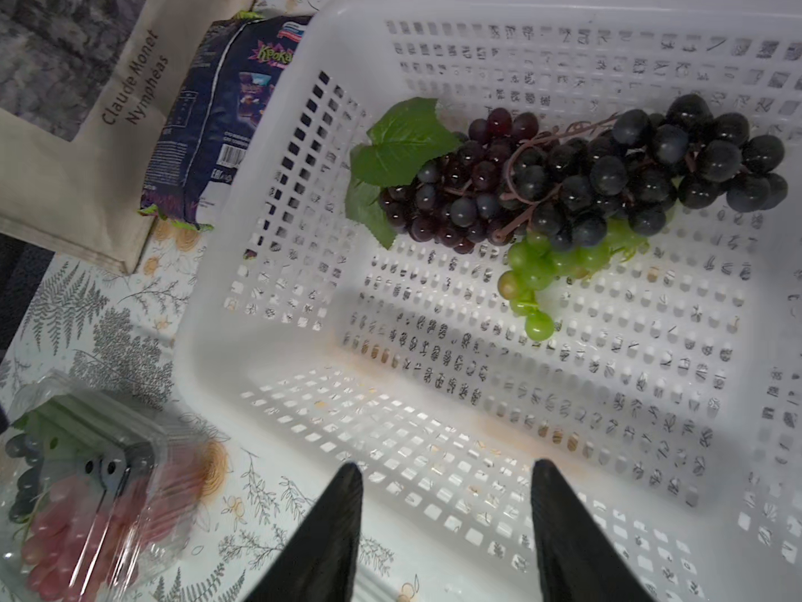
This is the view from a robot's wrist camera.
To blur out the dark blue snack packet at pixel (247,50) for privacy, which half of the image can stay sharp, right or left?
right
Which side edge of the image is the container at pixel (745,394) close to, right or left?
right
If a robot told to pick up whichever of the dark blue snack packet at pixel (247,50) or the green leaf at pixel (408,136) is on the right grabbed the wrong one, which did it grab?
the dark blue snack packet
